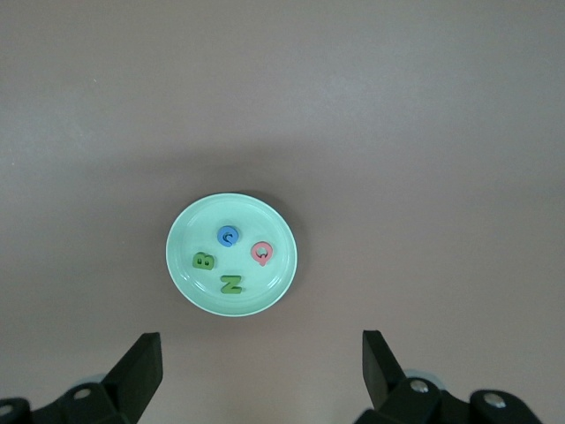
The plate at (232,255) lies to the gripper's left.
For the fingertips to be even with the plate at (232,255), the arm must advance 37 centimeters.
